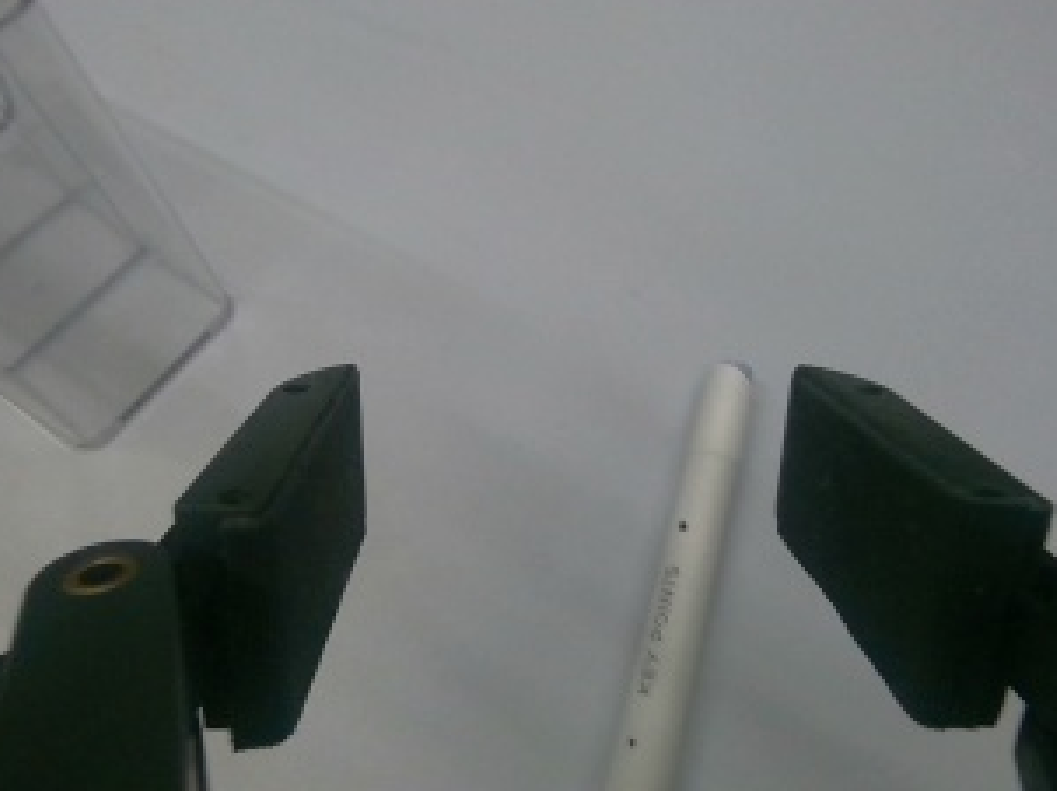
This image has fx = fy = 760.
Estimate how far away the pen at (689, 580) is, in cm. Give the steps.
Actual span ≈ 1.3 cm
Opposite edges: (657, 574), (715, 586)
Span in pixels = sqrt((715 - 657)^2 + (586 - 574)^2) = 59 px
Distance = focal length * actual span / span in pixels = 760 * 1.3 / 59 = 16.7 cm
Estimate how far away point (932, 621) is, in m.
0.068
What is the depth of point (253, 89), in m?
0.275
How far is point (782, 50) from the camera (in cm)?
26.0
